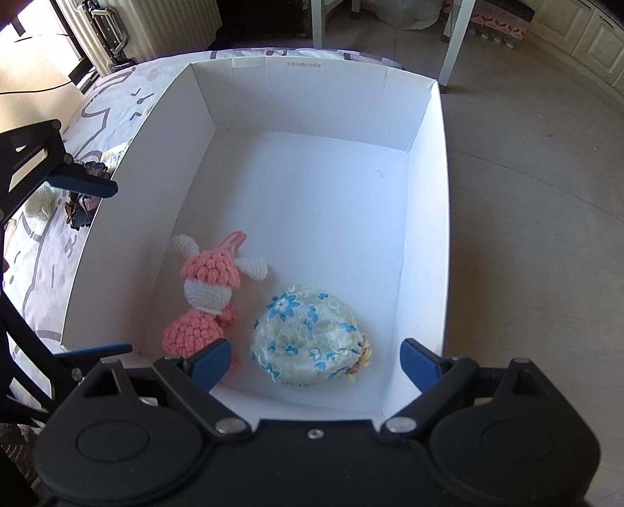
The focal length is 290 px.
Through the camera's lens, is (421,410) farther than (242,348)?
No

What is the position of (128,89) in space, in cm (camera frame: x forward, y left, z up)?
(40.0, 37.6, 36.0)

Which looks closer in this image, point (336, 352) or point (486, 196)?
point (336, 352)

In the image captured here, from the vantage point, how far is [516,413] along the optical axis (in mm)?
51

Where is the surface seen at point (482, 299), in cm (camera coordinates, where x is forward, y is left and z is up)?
(43.8, -27.9, -4.9)

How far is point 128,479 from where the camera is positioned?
0.03m

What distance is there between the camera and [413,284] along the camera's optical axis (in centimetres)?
23.2

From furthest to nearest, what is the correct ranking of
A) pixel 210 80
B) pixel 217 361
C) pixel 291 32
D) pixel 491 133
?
pixel 291 32 → pixel 491 133 → pixel 210 80 → pixel 217 361

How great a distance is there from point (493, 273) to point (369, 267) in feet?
1.02

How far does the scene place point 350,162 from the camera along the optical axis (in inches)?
12.54

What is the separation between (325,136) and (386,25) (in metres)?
0.80

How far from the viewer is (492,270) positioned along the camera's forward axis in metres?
0.45

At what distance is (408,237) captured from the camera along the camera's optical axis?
0.915 feet

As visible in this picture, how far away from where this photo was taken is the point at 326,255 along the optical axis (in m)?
0.29

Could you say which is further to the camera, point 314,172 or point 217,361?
point 314,172

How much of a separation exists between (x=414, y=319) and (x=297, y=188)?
7.39 inches

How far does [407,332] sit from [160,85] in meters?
0.55

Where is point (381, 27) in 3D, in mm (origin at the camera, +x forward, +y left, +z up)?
(699, -212, 810)

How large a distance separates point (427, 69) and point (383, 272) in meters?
0.70

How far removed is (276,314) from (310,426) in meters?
0.20

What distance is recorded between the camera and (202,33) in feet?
1.79

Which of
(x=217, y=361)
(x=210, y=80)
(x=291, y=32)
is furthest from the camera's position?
(x=291, y=32)

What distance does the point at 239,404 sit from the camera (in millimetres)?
226
